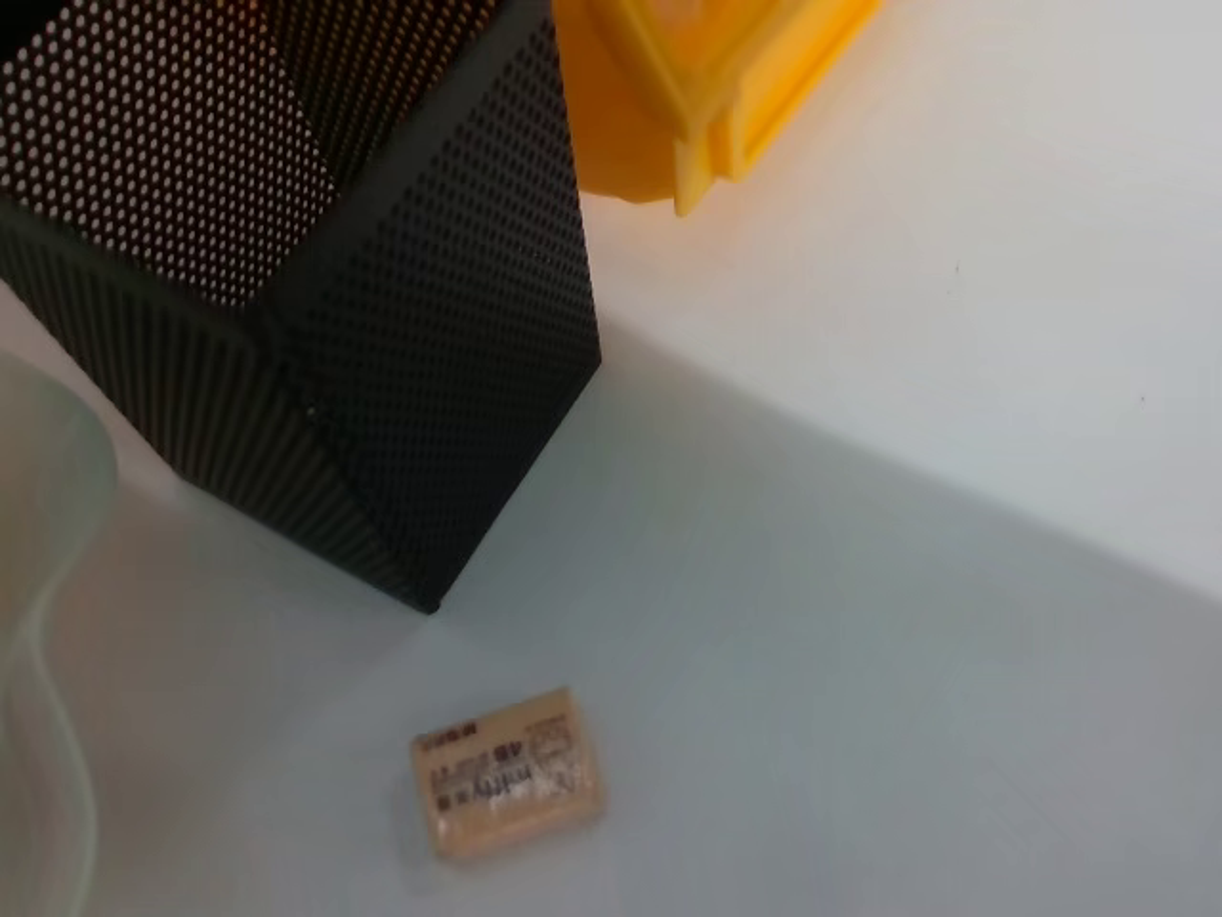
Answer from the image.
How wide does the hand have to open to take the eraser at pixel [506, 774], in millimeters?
roughly 32 mm
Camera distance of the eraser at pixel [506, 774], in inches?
Looks like 8.4 in.
